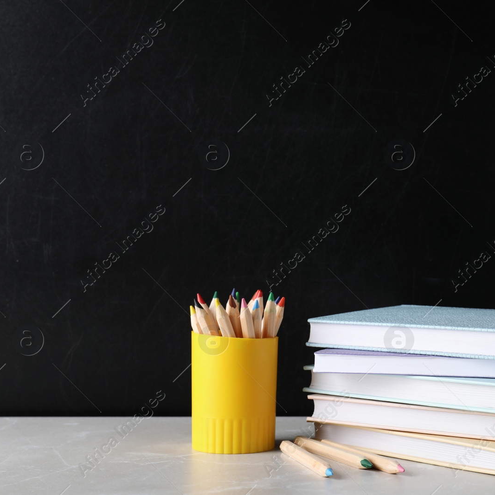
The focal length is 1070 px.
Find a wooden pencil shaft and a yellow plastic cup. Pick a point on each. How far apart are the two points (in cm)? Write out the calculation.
Wooden pencil shaft: at (369, 456), depth ≈ 83.3 cm
Yellow plastic cup: at (232, 393), depth ≈ 87.4 cm
Gap in the image plane ≈ 11.8 cm
Depth gap = 87.4 − 83.3 = 4.1 cm
Total distance = √(gap in the image plane² + depth gap²) = √(11.8² + 4.1²) = 12.5 cm
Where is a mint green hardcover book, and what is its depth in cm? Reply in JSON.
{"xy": [467, 331], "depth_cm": 83.7}
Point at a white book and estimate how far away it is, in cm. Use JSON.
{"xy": [471, 390], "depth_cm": 83.1}
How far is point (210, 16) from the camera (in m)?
1.020
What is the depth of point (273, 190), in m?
1.027
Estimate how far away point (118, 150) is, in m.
1.017
